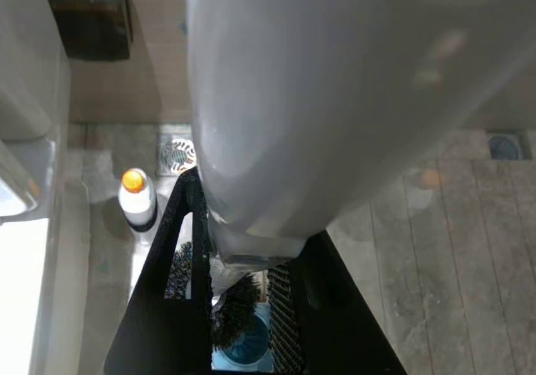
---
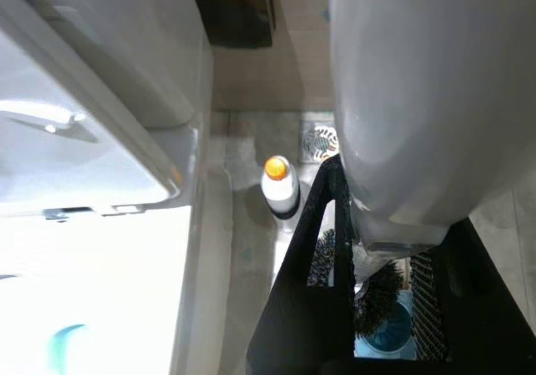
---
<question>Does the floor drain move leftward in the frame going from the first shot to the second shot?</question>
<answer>No</answer>
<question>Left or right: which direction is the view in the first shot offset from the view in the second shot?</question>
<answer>Right</answer>
